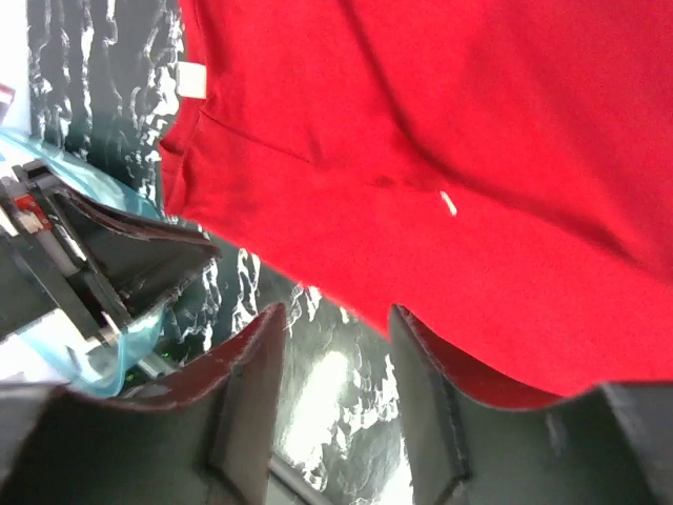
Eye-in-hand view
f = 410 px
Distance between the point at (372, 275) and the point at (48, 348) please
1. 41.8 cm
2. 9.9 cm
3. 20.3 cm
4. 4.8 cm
1.
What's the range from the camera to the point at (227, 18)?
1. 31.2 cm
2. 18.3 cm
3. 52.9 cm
1.
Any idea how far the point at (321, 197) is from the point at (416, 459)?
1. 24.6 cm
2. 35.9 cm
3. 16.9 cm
1.
